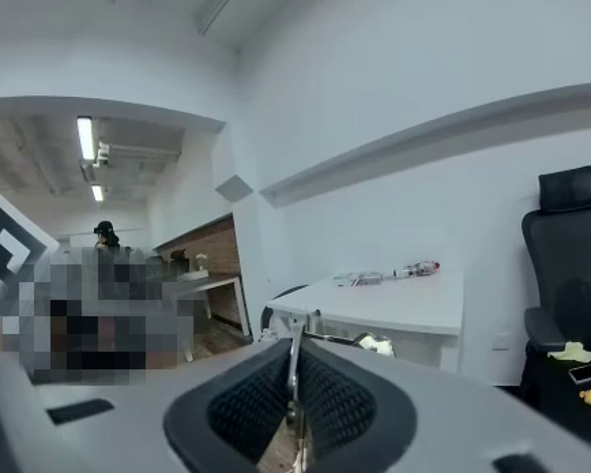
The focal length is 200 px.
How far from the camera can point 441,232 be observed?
36.84 inches

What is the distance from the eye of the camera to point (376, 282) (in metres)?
0.99

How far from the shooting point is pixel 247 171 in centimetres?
165.8

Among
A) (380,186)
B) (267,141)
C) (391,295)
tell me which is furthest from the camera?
(267,141)

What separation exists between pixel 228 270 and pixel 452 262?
8.184 feet

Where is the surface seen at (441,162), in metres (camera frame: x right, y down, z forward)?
(0.752, -0.378, 0.895)

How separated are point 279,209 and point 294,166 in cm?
47.9

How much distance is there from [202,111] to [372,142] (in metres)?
1.42

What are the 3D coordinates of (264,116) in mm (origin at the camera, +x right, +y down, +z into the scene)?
(-254, -1007, 1571)

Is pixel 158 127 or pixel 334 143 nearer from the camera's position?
pixel 334 143

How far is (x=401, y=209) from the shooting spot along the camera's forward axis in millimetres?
1078

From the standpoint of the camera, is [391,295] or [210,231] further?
[210,231]

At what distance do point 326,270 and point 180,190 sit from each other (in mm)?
3293

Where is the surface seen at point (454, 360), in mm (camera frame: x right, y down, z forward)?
(463, 359, 456)

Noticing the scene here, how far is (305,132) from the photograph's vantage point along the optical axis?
4.247ft

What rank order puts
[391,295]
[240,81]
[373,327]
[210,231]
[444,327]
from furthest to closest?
[210,231] → [240,81] → [391,295] → [373,327] → [444,327]

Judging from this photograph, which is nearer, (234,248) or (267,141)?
(267,141)

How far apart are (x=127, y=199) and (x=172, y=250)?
2432 mm

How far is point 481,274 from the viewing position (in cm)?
80.5

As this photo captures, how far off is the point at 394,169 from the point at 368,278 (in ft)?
2.07

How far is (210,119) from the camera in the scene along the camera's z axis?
1.57 meters

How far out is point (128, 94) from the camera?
1082 millimetres

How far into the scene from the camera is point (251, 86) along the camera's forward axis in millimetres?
1681
